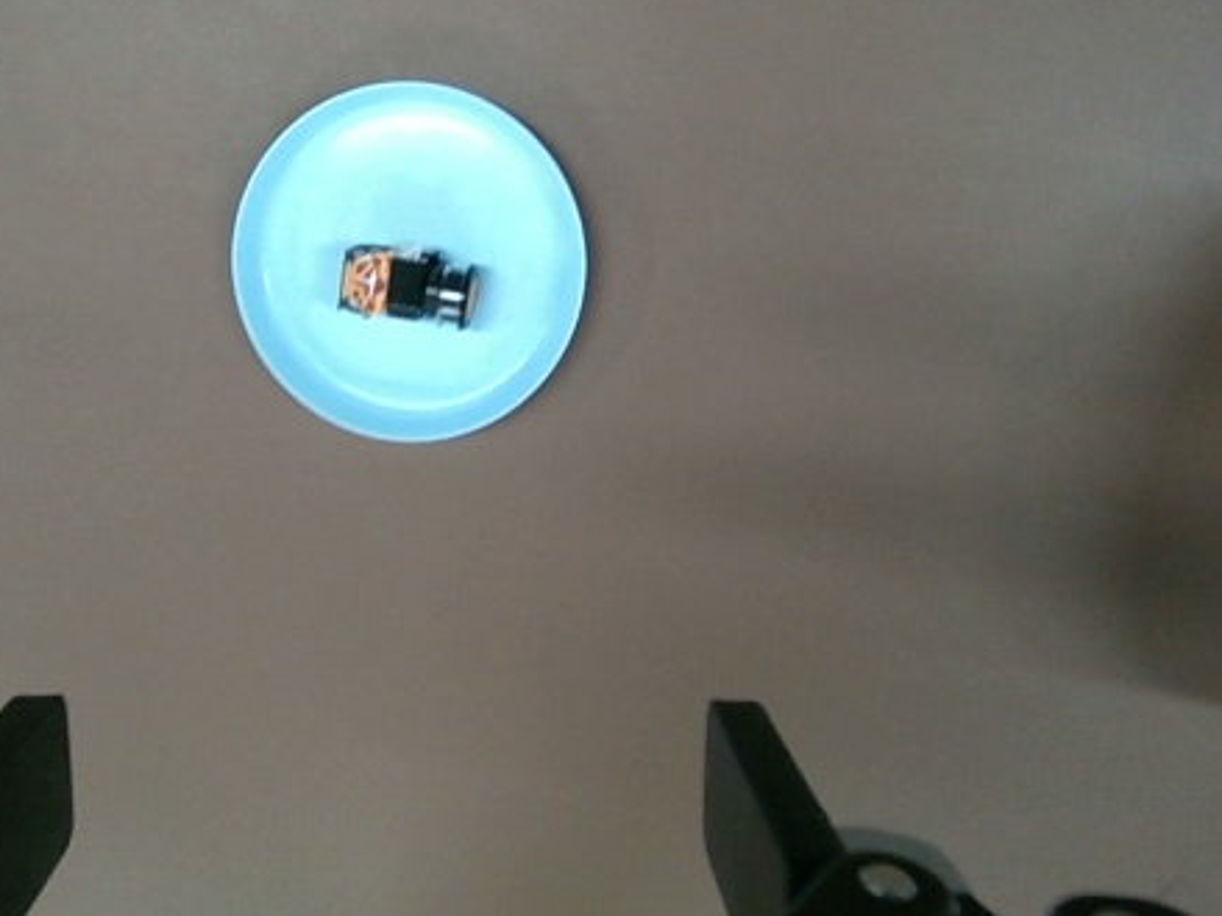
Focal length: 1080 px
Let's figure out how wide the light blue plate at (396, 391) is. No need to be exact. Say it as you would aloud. Nineteen centimetres.
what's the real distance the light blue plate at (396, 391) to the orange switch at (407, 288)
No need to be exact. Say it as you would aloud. Seven centimetres.
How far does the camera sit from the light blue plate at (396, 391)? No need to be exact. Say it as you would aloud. Fifty-eight centimetres.
